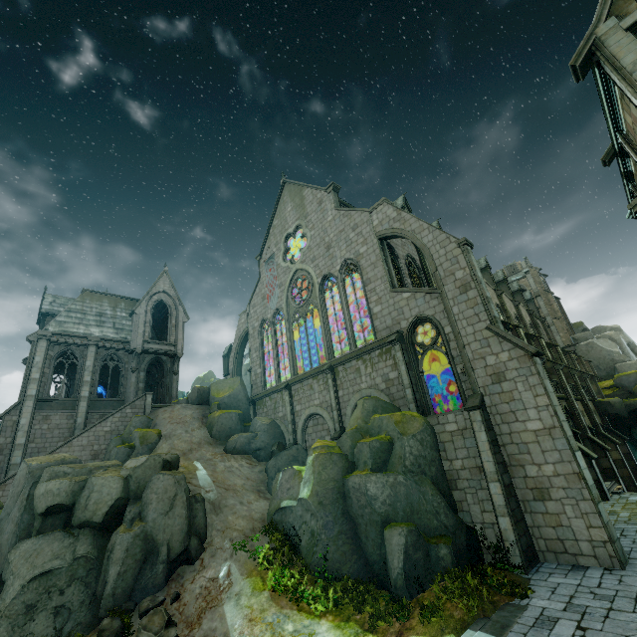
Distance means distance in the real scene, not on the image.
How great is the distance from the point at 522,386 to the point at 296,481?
11.4 m

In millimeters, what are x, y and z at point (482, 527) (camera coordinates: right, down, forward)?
(6707, 8542, 13047)

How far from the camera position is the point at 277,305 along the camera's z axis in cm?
2919

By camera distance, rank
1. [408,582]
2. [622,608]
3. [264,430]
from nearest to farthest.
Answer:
1. [622,608]
2. [408,582]
3. [264,430]

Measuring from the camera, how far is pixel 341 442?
1675cm

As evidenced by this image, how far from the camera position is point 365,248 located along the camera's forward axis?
2214 centimetres

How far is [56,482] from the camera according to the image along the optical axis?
1433cm

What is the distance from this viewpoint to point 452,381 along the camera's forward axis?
2152 centimetres

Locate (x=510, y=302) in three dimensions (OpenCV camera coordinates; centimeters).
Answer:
(2481, -213, 4125)

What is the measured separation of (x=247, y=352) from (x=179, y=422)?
43404mm

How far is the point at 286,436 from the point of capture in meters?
24.3

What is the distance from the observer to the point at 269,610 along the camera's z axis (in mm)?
11180

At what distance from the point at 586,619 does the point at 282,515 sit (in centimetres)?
1156

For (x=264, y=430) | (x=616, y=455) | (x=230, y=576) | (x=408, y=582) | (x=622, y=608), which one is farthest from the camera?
(x=616, y=455)

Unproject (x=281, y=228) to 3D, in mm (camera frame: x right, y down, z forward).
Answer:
(-3646, -8798, 31109)

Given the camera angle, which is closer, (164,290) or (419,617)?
(419,617)

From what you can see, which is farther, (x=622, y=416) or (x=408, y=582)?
(x=622, y=416)

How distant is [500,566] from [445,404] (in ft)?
22.1

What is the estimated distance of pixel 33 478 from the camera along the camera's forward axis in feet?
52.7

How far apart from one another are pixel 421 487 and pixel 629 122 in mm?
15402

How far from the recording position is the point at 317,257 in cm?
2605

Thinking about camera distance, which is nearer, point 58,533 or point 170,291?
point 58,533

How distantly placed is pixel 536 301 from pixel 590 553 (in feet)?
167
